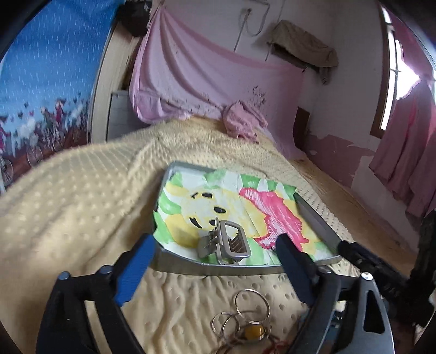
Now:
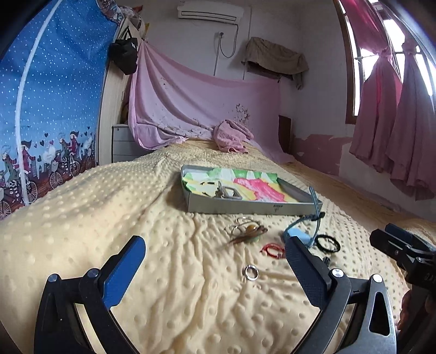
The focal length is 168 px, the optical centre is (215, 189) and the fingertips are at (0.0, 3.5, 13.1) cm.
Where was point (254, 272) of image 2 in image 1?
out of view
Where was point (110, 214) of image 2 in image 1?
[28, 281]
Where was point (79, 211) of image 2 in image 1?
out of view
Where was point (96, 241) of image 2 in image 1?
out of view
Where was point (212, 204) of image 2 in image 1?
[196, 267]
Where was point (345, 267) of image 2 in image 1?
out of view
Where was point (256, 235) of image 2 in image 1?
[258, 340]
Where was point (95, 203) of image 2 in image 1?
[15, 255]
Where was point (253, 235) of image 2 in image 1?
[253, 340]
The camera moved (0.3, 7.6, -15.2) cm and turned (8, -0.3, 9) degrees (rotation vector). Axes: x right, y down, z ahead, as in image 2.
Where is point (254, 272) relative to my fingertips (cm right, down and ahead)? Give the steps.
Match in image 1: out of view, so can't triangulate
Depth ≈ 18.7 cm
Right of the camera ≈ 4.9 cm
Down from the camera ≈ 10.4 cm
From the fingertips = (right, down, depth) − fingertips = (4.9, 10.4, 18.7) − (0.0, 3.5, 13.1) = (4.9, 6.9, 5.6) cm
Would closing now pinch that exact spot? no
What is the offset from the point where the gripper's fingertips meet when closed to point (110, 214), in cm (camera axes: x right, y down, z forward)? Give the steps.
Match in image 1: (28, 281)
Lens distortion: too large to triangulate
Depth ≈ 19.7 cm
Right of the camera ≈ -14.5 cm
Down from the camera ≈ 3.4 cm
From the fingertips = (right, down, depth) − fingertips = (-14.5, 3.4, 19.7) − (0.0, 3.5, 13.1) = (-14.5, -0.1, 6.6) cm
Would closing now pinch that exact spot? no
